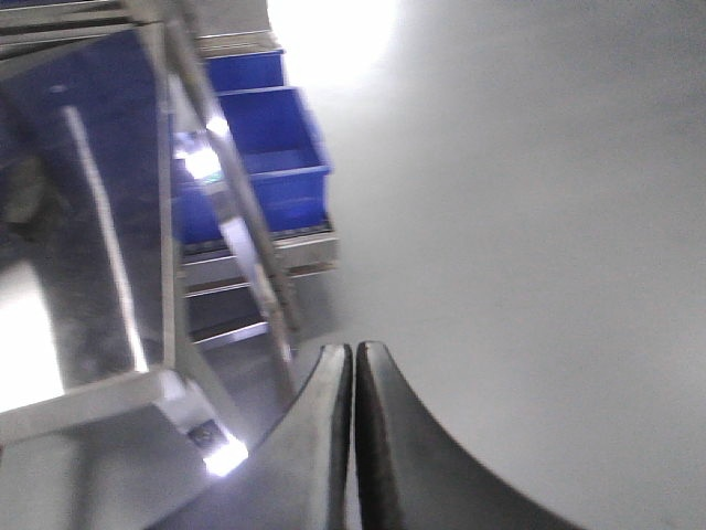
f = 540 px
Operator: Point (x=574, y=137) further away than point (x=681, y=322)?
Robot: Yes
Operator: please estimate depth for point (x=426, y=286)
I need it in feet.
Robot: From where the picture was taken, point (x=426, y=286) is about 4.7 ft away.
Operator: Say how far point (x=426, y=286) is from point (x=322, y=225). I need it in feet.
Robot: Point (x=426, y=286) and point (x=322, y=225) sit about 1.1 ft from each other.
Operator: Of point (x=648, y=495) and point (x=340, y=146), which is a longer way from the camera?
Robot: Measured from the camera, the farther of point (x=648, y=495) and point (x=340, y=146) is point (x=340, y=146).
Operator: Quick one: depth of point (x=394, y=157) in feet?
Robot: From where the picture was taken, point (x=394, y=157) is about 5.8 ft away.
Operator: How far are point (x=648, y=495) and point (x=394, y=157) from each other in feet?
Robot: The vector from point (x=648, y=495) to point (x=394, y=157) has a length of 3.7 ft.
